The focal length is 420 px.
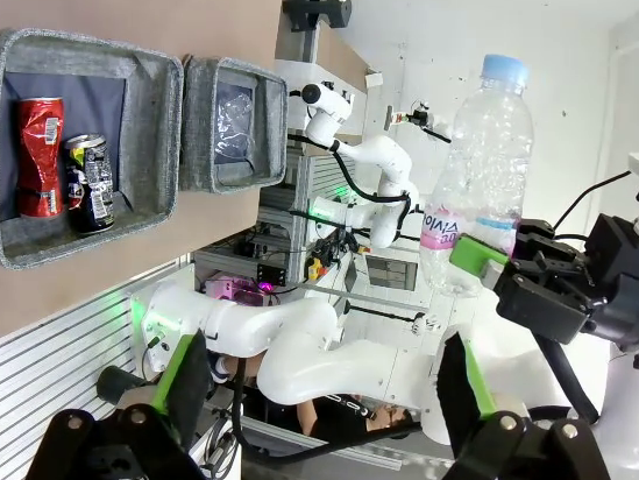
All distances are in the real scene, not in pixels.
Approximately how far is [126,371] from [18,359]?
31.3 centimetres

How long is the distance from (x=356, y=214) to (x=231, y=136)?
1243 mm

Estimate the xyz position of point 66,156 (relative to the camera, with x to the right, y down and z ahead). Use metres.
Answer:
(-0.285, -0.095, 0.413)

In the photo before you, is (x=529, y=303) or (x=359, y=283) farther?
(x=359, y=283)

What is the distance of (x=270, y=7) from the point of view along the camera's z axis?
843mm

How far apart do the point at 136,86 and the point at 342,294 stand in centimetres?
196.3

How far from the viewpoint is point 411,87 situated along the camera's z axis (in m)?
3.366

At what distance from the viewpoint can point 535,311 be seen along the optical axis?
23.8cm

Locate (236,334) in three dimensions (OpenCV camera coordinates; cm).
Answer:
(-16.5, 19.1, 82.6)

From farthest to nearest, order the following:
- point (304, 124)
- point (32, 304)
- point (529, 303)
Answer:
point (304, 124) > point (32, 304) > point (529, 303)

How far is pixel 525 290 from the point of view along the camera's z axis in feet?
0.775

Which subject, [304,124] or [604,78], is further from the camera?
[604,78]

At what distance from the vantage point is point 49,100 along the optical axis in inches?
13.57

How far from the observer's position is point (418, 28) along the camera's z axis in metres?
3.189

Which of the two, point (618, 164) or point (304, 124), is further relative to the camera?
point (618, 164)

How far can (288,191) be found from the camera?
203.1 cm

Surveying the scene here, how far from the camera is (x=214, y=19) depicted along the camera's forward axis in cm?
65.9

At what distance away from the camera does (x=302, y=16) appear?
310.2 centimetres

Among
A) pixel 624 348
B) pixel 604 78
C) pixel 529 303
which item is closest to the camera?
pixel 529 303

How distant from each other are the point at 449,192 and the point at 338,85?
196.8 centimetres

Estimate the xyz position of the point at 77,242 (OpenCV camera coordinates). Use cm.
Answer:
(-25.7, 0.3, 39.9)

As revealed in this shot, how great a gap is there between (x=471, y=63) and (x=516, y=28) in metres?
0.505

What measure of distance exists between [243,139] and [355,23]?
3044 mm
